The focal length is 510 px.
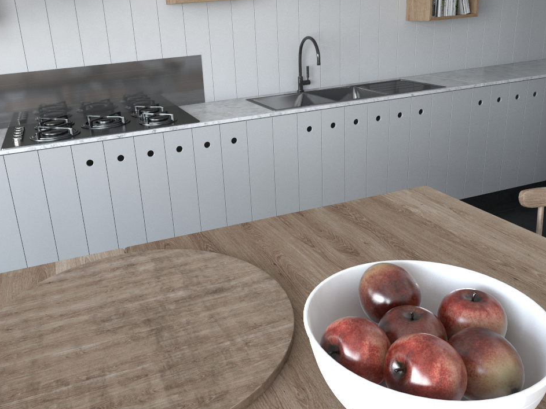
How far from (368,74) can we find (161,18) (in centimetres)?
151

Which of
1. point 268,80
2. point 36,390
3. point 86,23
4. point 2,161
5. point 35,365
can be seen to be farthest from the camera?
point 268,80

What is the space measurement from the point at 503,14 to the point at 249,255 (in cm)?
358

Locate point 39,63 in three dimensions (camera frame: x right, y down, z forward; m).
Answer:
(-1.31, -0.79, 2.74)

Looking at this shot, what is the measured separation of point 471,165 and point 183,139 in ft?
6.49

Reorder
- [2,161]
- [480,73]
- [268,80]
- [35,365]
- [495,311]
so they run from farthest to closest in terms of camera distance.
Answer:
[480,73] > [268,80] > [2,161] > [35,365] > [495,311]

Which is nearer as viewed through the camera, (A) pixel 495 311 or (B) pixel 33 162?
(A) pixel 495 311

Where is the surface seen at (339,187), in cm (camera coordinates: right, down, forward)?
(40, -10, 313)

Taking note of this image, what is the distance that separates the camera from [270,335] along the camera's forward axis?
909mm

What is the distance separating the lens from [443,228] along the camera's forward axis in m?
1.33

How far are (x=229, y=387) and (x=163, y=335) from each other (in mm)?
184

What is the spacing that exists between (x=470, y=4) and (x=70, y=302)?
3444mm

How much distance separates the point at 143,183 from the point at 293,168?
2.84 ft

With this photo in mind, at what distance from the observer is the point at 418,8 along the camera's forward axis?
3.45 meters

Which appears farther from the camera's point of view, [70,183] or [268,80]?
[268,80]

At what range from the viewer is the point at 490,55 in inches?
157

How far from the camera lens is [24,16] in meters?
2.64

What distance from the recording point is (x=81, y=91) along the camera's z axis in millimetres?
2879

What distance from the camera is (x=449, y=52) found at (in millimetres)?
3829

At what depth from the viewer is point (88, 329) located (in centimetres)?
94

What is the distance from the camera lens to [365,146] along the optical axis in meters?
3.11

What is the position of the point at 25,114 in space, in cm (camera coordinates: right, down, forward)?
(-141, -51, 280)

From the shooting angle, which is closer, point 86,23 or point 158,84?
point 86,23
